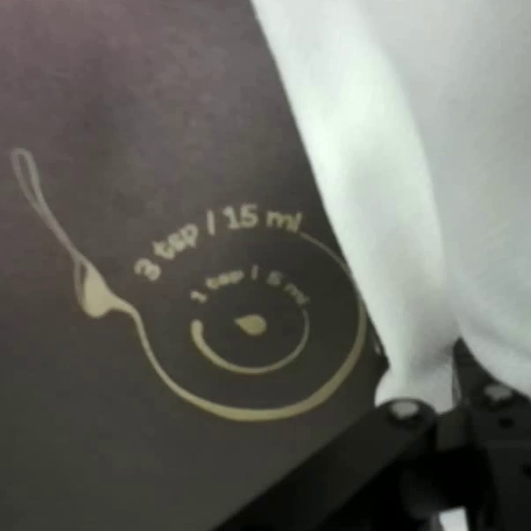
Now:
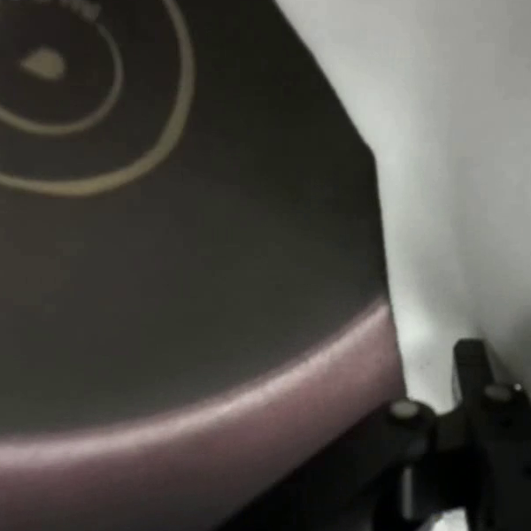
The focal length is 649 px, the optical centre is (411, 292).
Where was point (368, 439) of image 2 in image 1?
on the gripper
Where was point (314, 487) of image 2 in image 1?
on the gripper
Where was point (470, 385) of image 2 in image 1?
on the gripper
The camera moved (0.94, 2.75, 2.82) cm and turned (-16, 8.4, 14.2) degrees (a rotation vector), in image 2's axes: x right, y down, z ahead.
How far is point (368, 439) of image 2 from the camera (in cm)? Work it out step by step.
In image 1: it moves with the camera, so can't triangulate
Depth by eye ≈ 11.3 cm
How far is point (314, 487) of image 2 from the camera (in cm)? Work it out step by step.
In image 1: it moves with the camera, so can't triangulate
Depth by eye ≈ 10.1 cm
